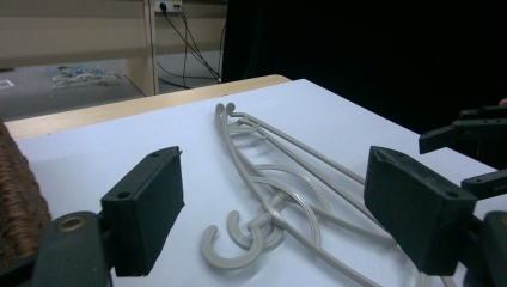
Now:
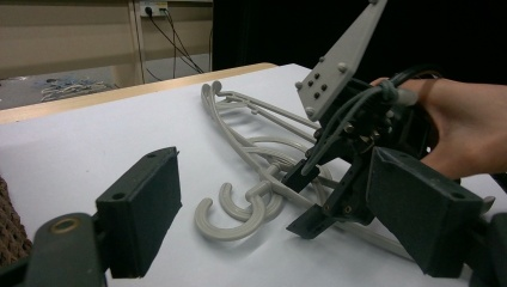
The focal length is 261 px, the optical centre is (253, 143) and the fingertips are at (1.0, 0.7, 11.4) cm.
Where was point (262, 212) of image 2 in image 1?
[260, 244]
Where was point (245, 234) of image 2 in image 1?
[247, 265]
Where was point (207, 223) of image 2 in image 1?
[212, 251]
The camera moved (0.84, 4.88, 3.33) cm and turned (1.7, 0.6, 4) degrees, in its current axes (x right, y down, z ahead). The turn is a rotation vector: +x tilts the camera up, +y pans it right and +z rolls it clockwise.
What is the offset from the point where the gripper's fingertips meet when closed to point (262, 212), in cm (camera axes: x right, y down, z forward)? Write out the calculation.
Match in image 1: (260, 244)
Lens distortion: small
Without the rotation = (260, 244) rotated by (-1.7, -0.6, -4) degrees = (265, 252)
Parallax in y = 252 - 212 = 40 px
Pixels from centre = 252 - 143 = 109 px
Depth = (focal length * move down - pixels from centre * move ahead) / parallax = (261 * 4.88 - 109 * 3.33) / 40 = (1273.68 - 362.97) / 40 = 910.71 / 40 = 22.8 cm
Right of the camera = (x - centre x) * depth / focal length = (262 - 253) * 22.8 / 261 = 0.8 cm
Down from the camera = (y - centre y) * depth / focal length = (212 - 143) * 22.8 / 261 = 6.0 cm
From the fingertips = (right, down, depth) - fingertips = (0.8, 6.0, 22.8) - (1.0, 0.7, 11.4) = (-0.2, 5.3, 11.4) cm
Would the fingertips close on that exact spot? no
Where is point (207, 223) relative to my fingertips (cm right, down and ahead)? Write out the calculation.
Match in image 1: (212, 251)
Lens distortion: small
Without the rotation = (212, 251) rotated by (-1.7, -0.6, -4) degrees = (217, 263)
Parallax in y = 263 - 223 = 40 px
Pixels from centre = 263 - 143 = 120 px
Depth = (focal length * move down - pixels from centre * move ahead) / parallax = (261 * 4.88 - 120 * 3.33) / 40 = (1273.68 - 399.6) / 40 = 874.08 / 40 = 21.9 cm
Right of the camera = (x - centre x) * depth / focal length = (207 - 253) * 21.9 / 261 = -3.9 cm
Down from the camera = (y - centre y) * depth / focal length = (223 - 143) * 21.9 / 261 = 6.7 cm
From the fingertips = (right, down, depth) - fingertips = (-3.9, 6.7, 21.9) - (1.0, 0.7, 11.4) = (-4.9, 6.0, 10.5) cm
Would the fingertips close on that exact spot? no
